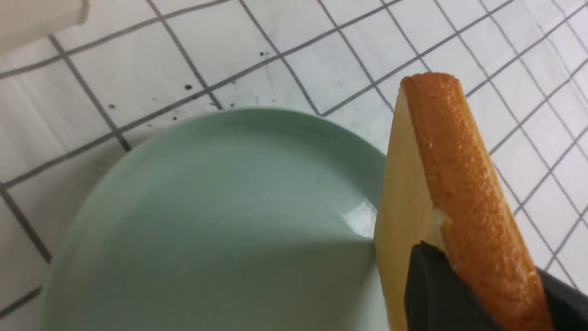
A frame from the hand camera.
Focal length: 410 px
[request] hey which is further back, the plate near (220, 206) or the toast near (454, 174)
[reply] the plate
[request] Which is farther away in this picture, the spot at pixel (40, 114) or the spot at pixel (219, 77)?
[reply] the spot at pixel (219, 77)
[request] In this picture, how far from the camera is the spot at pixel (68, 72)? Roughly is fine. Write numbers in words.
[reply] nineteen centimetres
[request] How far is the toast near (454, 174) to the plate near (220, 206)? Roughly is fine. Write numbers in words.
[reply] twelve centimetres
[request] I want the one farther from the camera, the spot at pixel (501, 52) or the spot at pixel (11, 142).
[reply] the spot at pixel (501, 52)
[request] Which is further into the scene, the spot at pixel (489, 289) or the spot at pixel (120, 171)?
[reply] the spot at pixel (120, 171)
